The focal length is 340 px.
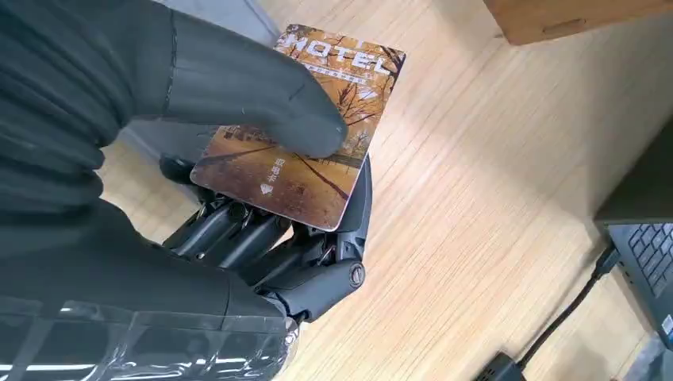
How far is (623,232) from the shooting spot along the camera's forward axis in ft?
1.053

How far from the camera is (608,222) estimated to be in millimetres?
319

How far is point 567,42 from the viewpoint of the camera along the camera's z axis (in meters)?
0.277

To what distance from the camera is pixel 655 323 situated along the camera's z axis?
39.0 centimetres

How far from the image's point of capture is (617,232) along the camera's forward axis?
0.321 meters

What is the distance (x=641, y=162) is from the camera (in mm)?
327

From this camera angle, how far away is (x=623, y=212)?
0.308 meters
